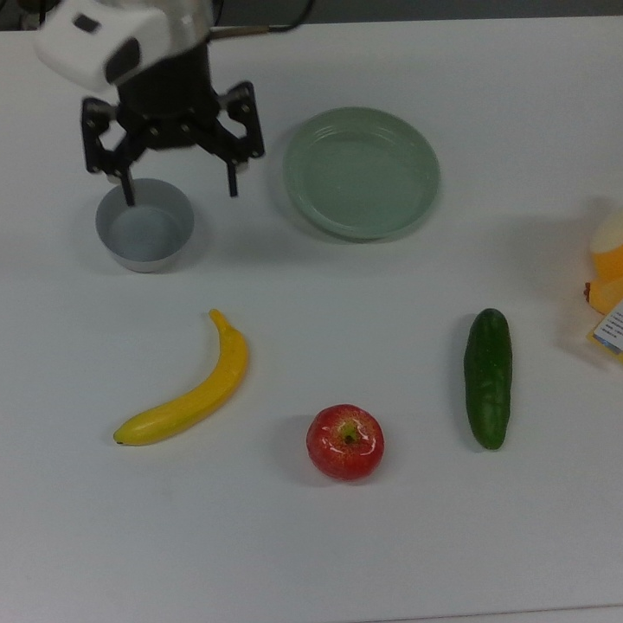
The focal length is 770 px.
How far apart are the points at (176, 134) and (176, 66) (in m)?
0.083
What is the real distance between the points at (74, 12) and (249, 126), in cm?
17.0
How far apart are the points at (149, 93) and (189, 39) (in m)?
0.052
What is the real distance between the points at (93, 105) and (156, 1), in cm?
13.6
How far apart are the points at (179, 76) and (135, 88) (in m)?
0.034
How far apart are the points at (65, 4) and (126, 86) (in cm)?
7.3
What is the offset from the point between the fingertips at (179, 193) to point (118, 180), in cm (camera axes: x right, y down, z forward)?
-5.2, -0.8, -2.2
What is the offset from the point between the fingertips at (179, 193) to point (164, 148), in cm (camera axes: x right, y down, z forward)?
-1.1, -2.9, -5.3
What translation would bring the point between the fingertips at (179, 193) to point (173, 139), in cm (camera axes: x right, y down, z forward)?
-0.3, -3.5, -6.3
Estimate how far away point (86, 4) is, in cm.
52.0
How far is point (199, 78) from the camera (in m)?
0.576
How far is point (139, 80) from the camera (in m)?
0.561
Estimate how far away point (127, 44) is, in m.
0.509
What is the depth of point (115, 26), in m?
0.505
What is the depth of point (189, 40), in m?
0.537
